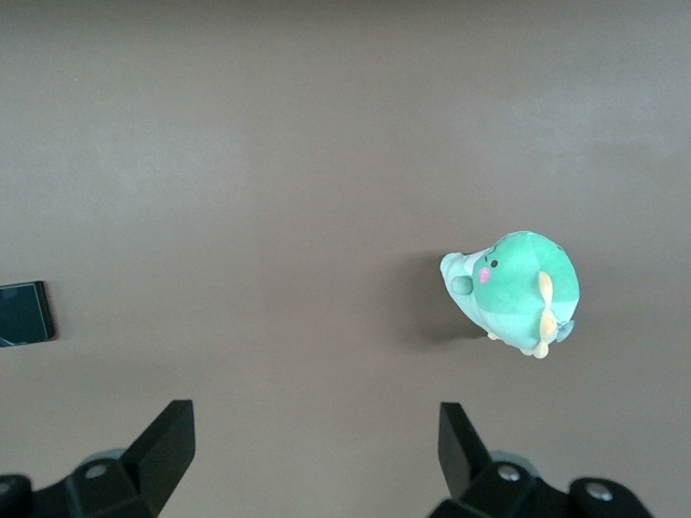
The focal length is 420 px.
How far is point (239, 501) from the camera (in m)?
0.63
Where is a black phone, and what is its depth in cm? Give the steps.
Position in the image: (25, 312)
Endpoints: (20, 284), (28, 342)
Span in the image = √((28 - 20)² + (342 - 284)²) = 59 px
Real span ≈ 8.1 cm
Distance = focal length × real span / span in the image = 420 × 8.1 / 59 = 57.7 cm
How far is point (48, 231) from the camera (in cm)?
56.8
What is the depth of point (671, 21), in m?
0.55
